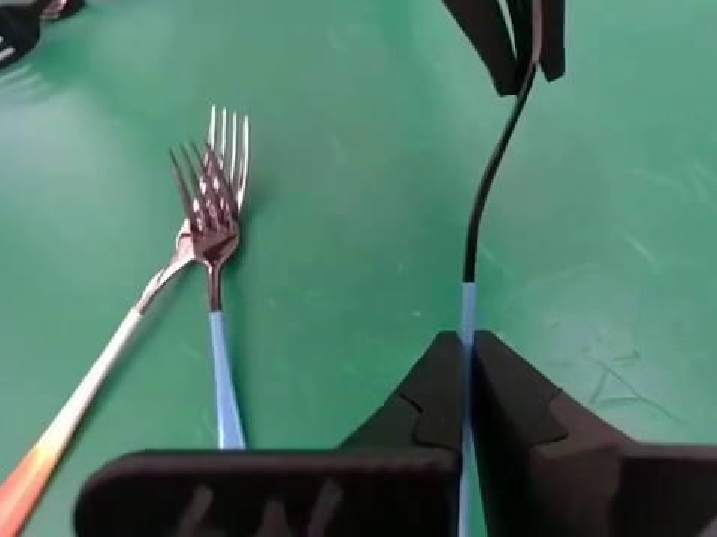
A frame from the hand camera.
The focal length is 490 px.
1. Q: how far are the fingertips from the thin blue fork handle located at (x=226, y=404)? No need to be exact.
11 centimetres.
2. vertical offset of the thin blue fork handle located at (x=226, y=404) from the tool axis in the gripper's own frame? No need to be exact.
Down 6 centimetres.
